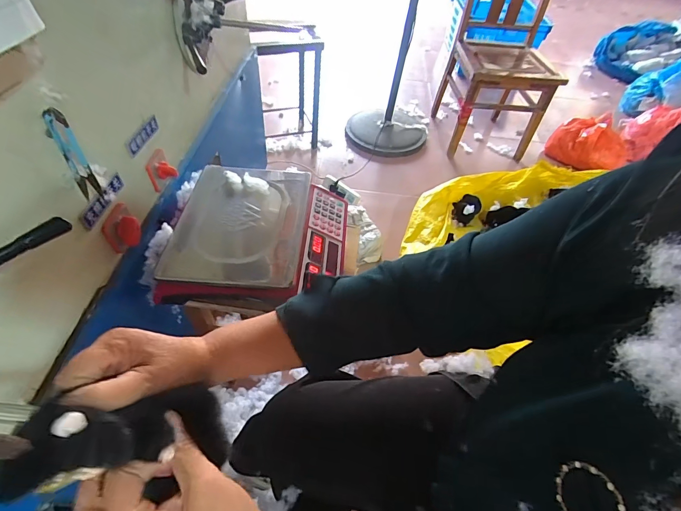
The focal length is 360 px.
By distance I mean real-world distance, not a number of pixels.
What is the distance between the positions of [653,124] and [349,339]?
89.00 inches

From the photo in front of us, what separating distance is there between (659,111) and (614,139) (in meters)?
0.433

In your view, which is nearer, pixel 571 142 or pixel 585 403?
pixel 585 403

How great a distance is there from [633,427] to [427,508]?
0.322 metres

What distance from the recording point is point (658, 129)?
1821mm

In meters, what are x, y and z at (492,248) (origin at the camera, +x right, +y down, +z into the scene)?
(0.125, -0.006, 0.293)

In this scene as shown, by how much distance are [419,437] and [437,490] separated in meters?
0.107

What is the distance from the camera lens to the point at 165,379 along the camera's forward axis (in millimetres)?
276

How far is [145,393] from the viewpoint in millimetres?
265

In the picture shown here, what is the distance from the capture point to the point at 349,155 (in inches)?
68.07

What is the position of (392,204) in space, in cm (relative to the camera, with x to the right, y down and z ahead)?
(22.1, -21.6, 150.7)

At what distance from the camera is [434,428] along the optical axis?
1.380 ft

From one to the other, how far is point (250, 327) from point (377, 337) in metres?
0.125

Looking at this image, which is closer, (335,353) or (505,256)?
(505,256)

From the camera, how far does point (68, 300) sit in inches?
18.41

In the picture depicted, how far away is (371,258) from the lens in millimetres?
1309

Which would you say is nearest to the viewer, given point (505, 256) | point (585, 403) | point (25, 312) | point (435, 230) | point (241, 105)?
point (585, 403)

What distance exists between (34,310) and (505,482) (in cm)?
50.6

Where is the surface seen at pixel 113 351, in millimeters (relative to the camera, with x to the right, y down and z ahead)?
(-170, 72, 268)

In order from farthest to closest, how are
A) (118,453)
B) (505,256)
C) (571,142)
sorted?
(571,142) → (505,256) → (118,453)

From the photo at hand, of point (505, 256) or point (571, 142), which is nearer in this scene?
point (505, 256)

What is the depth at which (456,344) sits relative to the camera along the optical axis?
0.353 metres

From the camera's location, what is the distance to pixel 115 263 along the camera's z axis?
0.548 m
